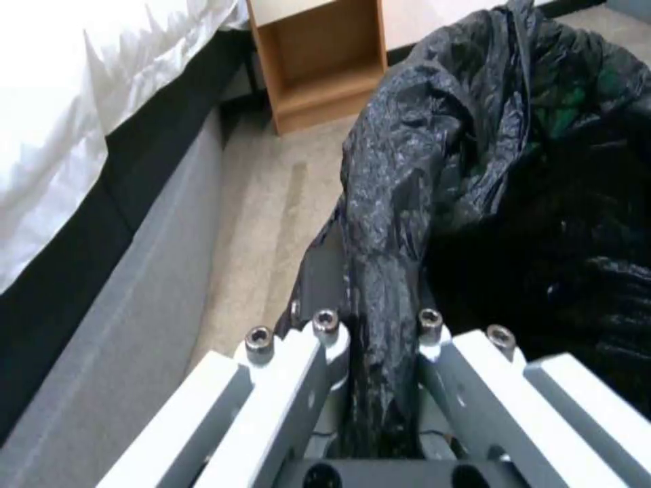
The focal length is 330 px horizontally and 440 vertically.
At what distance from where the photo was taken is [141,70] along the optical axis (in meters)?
0.503

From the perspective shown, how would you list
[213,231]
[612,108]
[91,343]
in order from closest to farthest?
[612,108], [91,343], [213,231]

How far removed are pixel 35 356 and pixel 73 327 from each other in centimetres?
5.2

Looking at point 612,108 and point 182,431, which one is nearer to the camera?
point 182,431

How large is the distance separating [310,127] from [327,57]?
28.0cm

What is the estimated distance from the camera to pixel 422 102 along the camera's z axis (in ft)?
0.476

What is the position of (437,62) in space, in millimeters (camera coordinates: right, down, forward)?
(52, -63, 152)

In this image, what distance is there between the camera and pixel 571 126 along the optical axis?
0.173m

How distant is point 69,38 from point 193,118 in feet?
1.359

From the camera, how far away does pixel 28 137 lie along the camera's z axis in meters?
0.302

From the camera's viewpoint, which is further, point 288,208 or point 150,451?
point 288,208

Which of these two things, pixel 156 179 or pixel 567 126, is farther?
pixel 156 179

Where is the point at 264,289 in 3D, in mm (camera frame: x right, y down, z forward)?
(-120, 67, 663)

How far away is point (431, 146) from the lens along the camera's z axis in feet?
0.434

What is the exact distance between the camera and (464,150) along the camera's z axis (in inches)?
6.04

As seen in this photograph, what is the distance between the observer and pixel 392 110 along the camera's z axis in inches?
5.56

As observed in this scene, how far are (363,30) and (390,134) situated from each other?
4.000 ft

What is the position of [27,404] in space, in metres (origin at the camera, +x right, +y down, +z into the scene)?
(-0.307, 0.124, 0.339)

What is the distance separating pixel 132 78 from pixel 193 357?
0.354 metres

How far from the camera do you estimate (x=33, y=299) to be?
35.0cm

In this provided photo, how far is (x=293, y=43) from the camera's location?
124.7 cm

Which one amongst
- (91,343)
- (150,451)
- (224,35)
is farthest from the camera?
(224,35)

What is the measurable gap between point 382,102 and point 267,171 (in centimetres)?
87.3
